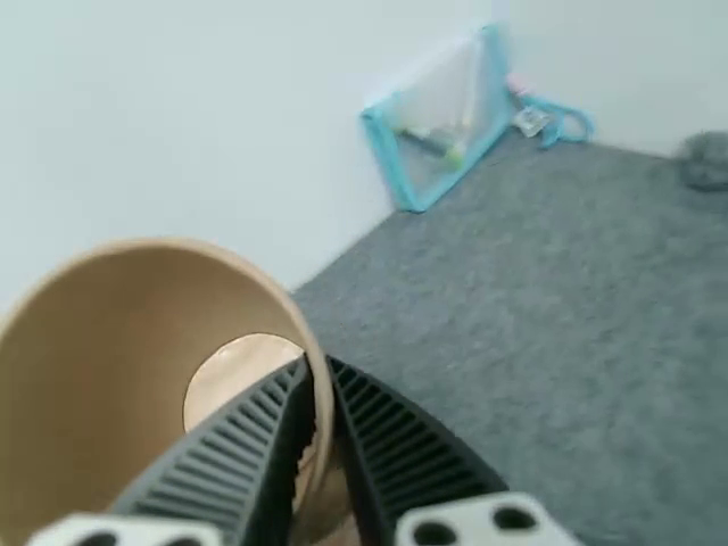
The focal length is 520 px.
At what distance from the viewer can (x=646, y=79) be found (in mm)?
488

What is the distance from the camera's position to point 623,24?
0.479m

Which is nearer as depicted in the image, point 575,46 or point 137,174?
point 137,174

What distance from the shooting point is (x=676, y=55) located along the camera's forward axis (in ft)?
1.506

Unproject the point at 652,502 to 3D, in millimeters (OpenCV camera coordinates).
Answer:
(162, 126, 282)

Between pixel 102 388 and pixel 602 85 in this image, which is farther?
pixel 602 85

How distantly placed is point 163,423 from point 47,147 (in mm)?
250

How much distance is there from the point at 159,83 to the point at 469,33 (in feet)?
1.087

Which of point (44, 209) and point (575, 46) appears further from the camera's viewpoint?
point (575, 46)

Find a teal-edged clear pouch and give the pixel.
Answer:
(449,120)

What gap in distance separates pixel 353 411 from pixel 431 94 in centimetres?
48.0

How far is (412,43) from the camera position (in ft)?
1.636

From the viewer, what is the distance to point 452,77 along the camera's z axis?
0.541m

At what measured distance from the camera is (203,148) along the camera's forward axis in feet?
1.314

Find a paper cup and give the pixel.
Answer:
(115, 330)

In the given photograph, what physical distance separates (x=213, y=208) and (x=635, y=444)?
0.343 m

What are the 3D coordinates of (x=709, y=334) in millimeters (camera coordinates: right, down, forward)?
(231, 42, 337)

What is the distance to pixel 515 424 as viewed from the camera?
13.25 inches

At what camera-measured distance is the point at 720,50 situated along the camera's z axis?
426mm
